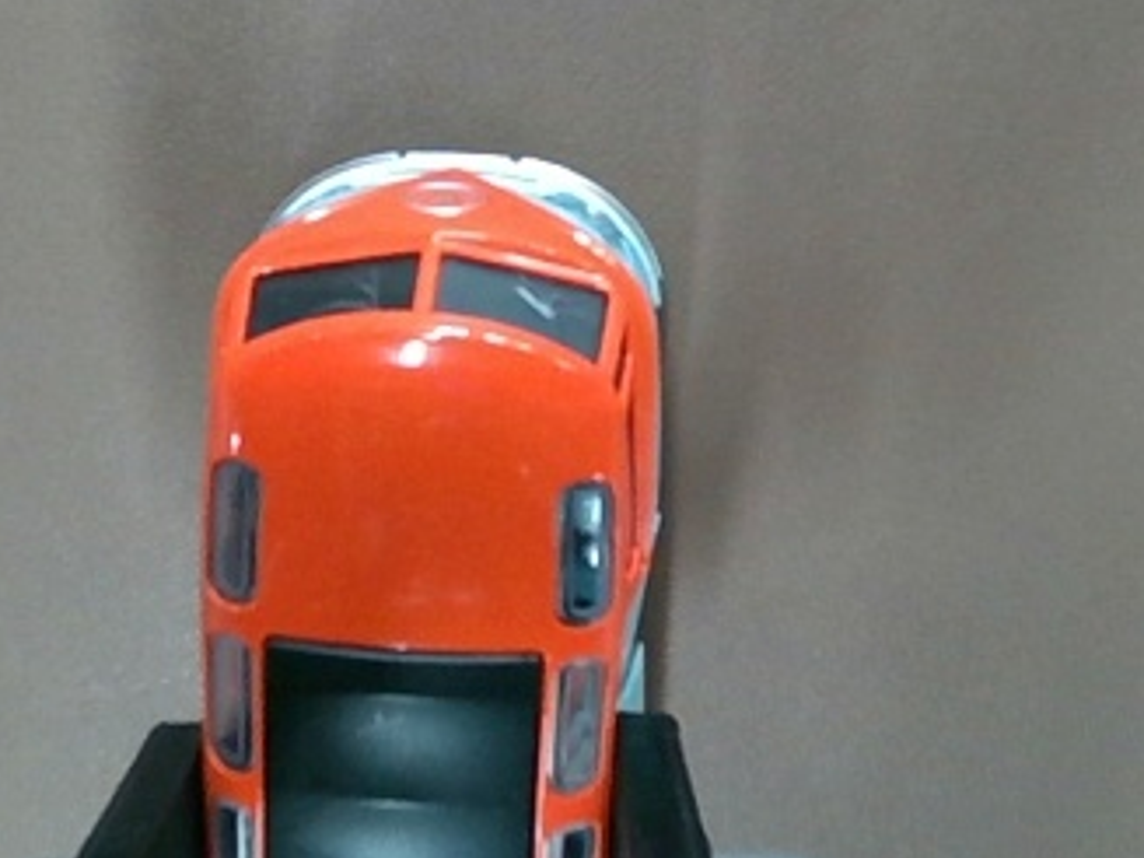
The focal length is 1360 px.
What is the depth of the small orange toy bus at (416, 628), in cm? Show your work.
Real span ≈ 4.4 cm
Opposite edges: (204, 628), (638, 628)
Apparent span = 638 − 204 = 434 px
Distance from the camera = focal length × real span ÷ apparent span = 1360 × 4.4 ÷ 434 = 13.8 cm
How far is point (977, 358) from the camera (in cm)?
17.7
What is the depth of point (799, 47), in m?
0.17
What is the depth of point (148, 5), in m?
0.17
